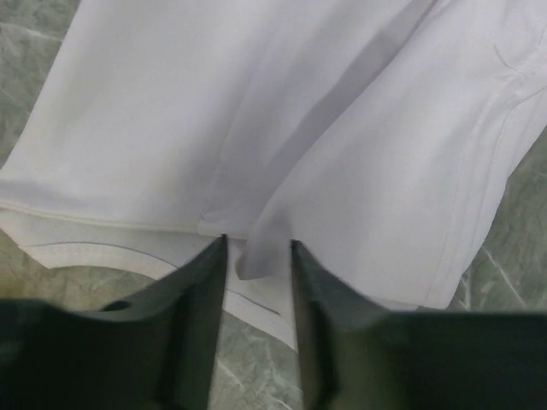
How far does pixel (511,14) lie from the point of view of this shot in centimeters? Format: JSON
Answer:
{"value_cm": 14.6}
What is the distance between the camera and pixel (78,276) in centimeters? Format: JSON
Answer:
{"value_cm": 18.0}
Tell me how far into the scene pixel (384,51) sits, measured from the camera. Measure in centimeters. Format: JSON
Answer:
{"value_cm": 16.3}
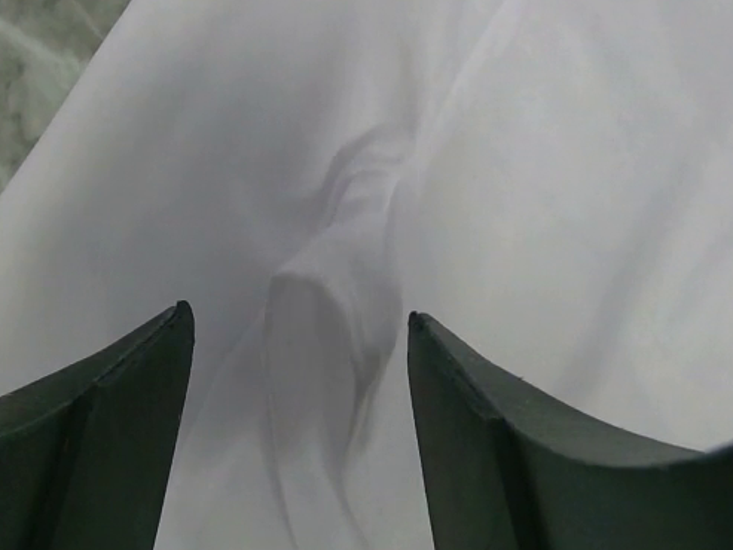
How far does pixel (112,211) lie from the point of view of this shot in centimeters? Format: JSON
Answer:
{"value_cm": 16.1}
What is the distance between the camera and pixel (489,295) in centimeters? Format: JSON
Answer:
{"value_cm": 20.5}
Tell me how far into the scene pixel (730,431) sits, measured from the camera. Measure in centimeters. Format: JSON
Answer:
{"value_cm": 24.9}
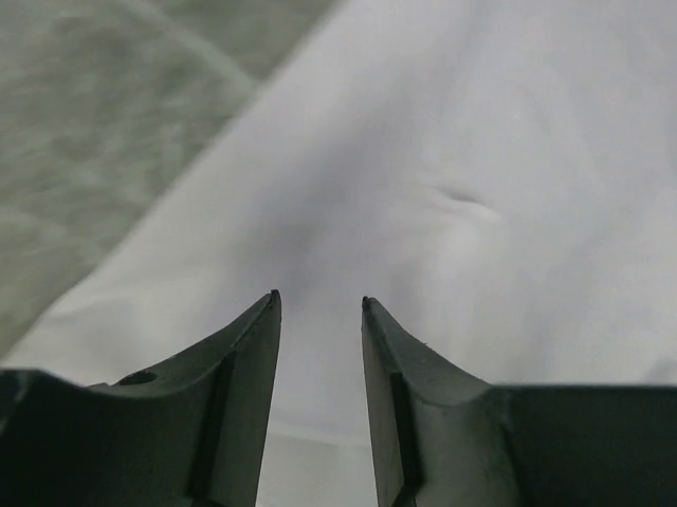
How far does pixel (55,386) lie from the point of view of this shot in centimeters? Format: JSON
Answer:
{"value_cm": 3.6}
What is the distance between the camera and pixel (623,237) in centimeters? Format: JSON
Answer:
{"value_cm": 27.9}
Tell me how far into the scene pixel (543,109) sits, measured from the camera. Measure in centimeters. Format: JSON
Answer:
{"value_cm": 26.2}
